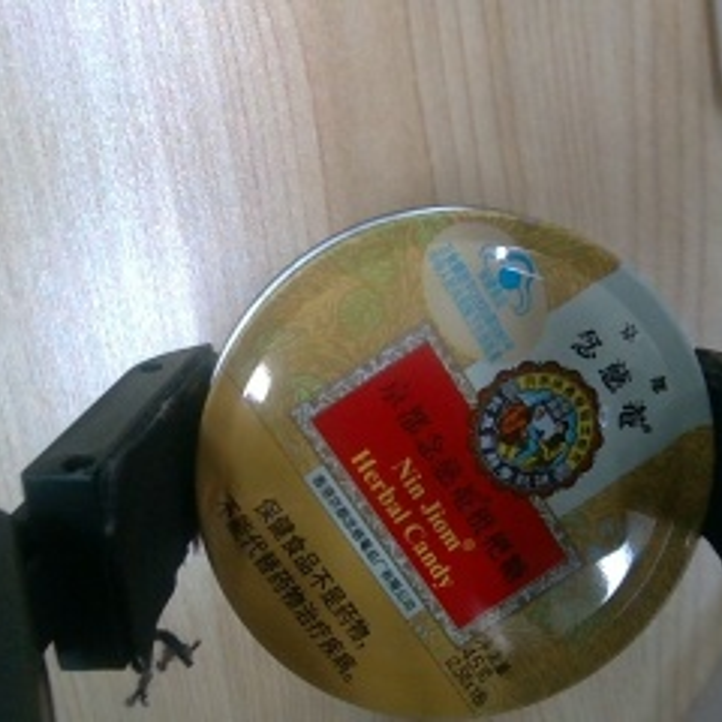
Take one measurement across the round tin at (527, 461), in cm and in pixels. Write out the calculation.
True size ≈ 6.7 cm
Endpoints: (200, 461), (711, 461)
Apparent size = 711 - 200 = 511 px
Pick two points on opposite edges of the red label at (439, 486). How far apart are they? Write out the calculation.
True size ≈ 3.4 cm
Endpoints: (368, 379), (511, 594)
Apparent size = sqrt((511 - 368)^2 + (594 - 379)^2) = 258 px
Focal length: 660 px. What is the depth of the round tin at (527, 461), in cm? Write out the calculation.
Distance = focal length * true size / apparent size = 660 * 6.7 / 511 = 8.7 cm
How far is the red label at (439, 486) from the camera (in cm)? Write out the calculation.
Distance = focal length * true size / apparent size = 660 * 3.4 / 258 = 8.7 cm
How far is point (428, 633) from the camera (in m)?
0.085
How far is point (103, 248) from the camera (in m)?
0.123
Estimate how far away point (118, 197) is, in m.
0.121
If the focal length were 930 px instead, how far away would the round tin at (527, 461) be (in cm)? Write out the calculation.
Distance = focal length * true size / apparent size = 930 * 6.7 / 511 = 12.2 cm
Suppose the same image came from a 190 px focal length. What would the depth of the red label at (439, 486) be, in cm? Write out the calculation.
Distance = focal length * true size / apparent size = 190 * 3.4 / 258 = 2.5 cm
